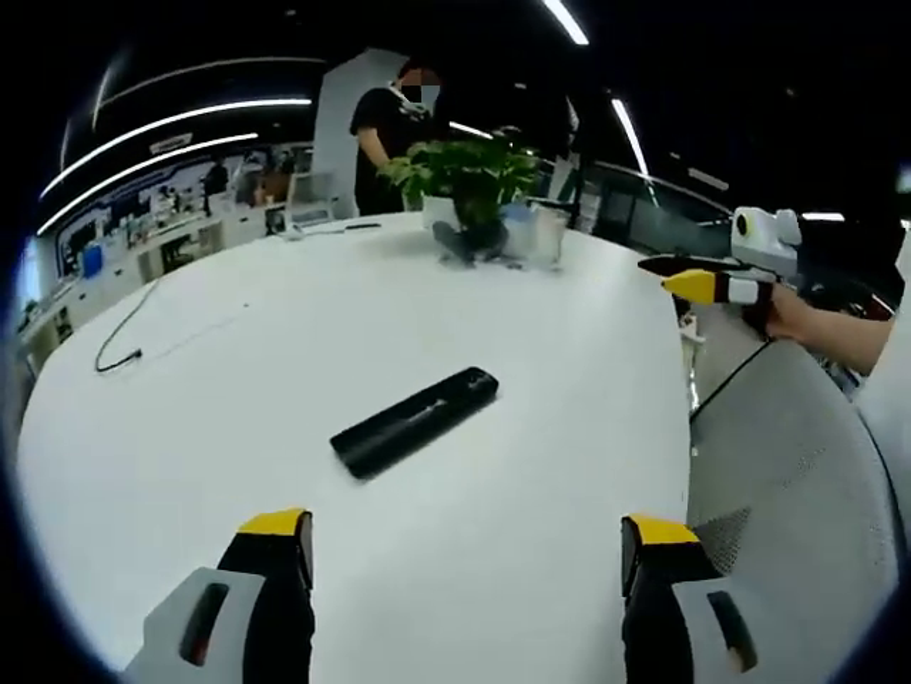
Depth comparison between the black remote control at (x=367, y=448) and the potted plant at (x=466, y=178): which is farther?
potted plant

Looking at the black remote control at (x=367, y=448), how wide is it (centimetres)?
3.6

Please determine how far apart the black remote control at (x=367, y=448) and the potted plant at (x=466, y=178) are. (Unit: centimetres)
58.9

